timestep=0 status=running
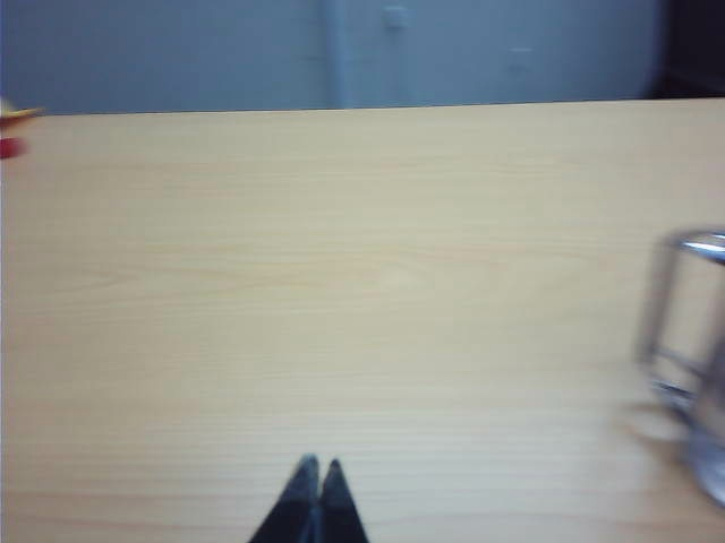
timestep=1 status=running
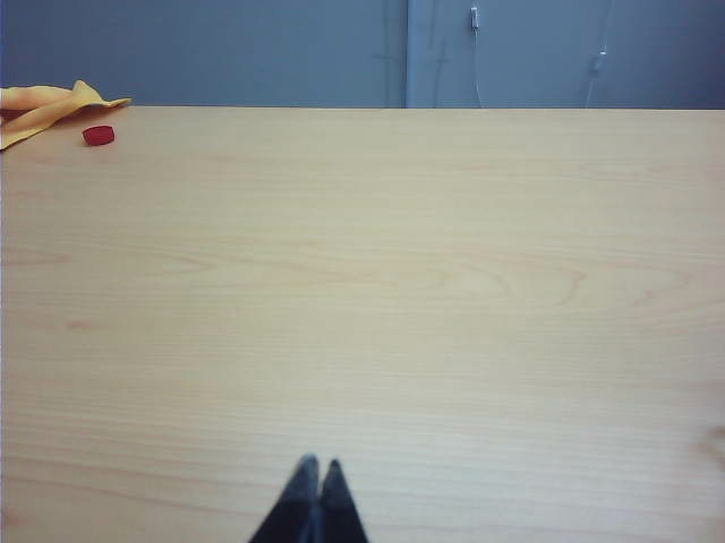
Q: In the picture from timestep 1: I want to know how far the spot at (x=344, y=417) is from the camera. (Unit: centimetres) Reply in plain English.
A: The depth is 26.5 centimetres.
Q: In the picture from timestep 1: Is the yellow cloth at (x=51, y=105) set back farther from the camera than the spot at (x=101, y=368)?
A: Yep
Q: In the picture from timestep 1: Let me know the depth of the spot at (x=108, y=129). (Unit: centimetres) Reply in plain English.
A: About 60.7 centimetres.
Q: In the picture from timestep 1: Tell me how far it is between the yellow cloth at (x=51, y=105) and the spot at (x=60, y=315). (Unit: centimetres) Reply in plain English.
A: It's about 42.5 centimetres.
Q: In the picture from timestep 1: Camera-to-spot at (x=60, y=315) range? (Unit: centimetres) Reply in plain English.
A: About 34.1 centimetres.
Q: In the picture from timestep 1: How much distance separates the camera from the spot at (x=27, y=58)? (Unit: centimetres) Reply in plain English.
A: I'd say 185.5 centimetres.
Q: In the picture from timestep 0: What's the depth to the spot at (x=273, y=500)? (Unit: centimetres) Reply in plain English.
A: It's about 22.9 centimetres away.
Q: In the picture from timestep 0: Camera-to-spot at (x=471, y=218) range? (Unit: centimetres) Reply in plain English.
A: The depth is 43.2 centimetres.
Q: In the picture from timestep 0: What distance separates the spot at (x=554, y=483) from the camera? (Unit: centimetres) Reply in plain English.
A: 23.3 centimetres or so.
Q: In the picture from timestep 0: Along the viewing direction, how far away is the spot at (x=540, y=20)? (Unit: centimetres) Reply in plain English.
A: Its depth is about 170.9 centimetres.
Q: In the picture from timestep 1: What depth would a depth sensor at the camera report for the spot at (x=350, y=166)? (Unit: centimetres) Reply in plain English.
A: I'd estimate 52.7 centimetres.
